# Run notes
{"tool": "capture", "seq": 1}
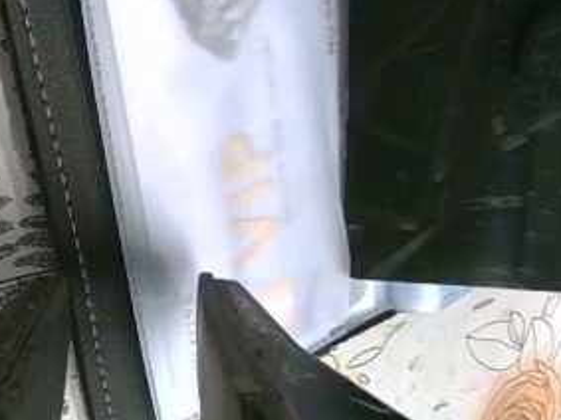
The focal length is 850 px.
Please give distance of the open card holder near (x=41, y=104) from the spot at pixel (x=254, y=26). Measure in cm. 4.3 centimeters
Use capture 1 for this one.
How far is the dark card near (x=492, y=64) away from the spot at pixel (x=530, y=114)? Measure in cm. 1.2 centimeters
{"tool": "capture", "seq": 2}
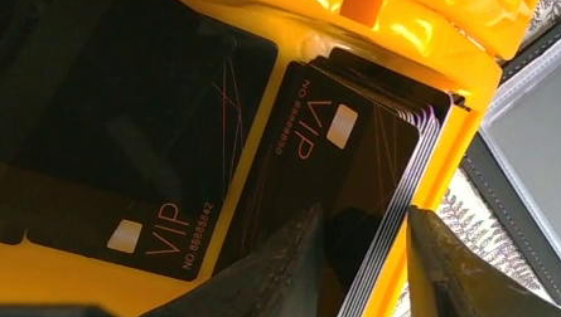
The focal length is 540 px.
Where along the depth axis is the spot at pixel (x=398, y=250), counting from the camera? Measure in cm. 13.7 centimeters
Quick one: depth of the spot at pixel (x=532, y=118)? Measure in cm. 18.2 centimeters
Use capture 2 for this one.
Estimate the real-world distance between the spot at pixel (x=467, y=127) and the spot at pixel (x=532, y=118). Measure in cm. 6.7 centimeters
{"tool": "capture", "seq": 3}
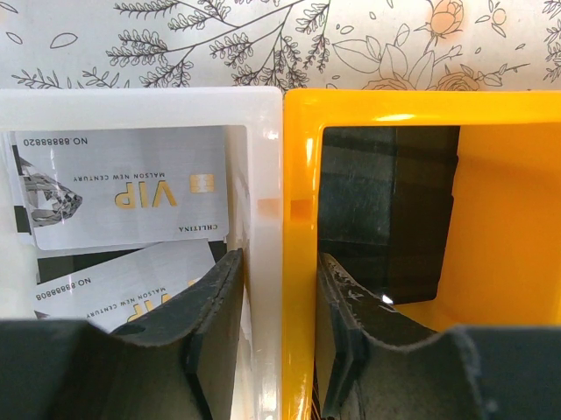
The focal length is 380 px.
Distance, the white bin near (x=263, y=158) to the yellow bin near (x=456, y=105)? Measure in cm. 6.1 centimeters
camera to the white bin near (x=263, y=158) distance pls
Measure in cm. 11.1 centimeters
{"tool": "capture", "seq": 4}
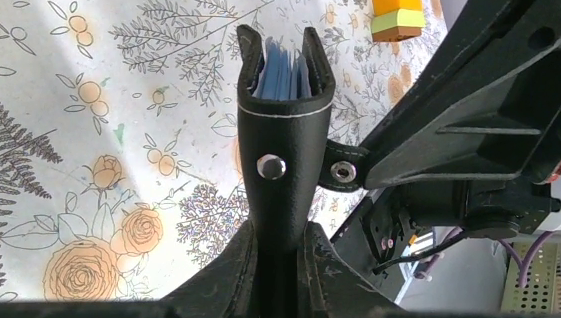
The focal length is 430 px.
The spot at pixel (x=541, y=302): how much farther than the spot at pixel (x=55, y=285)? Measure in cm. 50.8 centimeters
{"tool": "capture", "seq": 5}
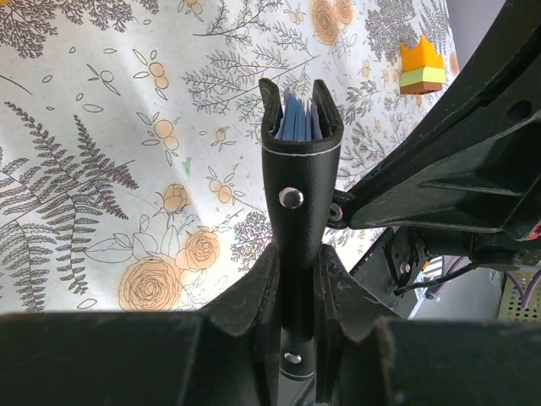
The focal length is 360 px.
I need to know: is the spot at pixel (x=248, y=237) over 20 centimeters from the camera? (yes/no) yes
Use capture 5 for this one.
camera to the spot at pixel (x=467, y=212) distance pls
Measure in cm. 16.7 centimeters
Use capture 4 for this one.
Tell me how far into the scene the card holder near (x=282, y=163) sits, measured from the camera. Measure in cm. 10.2 centimeters
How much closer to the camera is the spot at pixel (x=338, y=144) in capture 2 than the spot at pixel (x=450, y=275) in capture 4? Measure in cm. 45.2 centimeters
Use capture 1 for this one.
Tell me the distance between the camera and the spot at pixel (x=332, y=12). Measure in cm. 16.5 centimeters
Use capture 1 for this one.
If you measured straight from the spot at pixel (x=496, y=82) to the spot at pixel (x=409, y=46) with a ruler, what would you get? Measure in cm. 1.8 centimeters
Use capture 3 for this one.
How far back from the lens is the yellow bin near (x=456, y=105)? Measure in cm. 11.5 centimeters
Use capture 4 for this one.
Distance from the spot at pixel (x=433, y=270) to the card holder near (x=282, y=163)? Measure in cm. 51.2 centimeters
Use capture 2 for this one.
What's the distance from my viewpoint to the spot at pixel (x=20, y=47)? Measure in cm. 16.7 centimeters
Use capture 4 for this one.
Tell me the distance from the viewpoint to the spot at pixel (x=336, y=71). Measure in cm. 42.4 centimeters
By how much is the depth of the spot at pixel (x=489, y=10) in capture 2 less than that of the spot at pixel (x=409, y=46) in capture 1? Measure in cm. 5.0 centimeters
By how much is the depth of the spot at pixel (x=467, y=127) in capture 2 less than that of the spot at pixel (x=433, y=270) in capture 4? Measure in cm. 42.0 centimeters
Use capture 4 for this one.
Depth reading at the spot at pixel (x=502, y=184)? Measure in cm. 39.3 centimeters
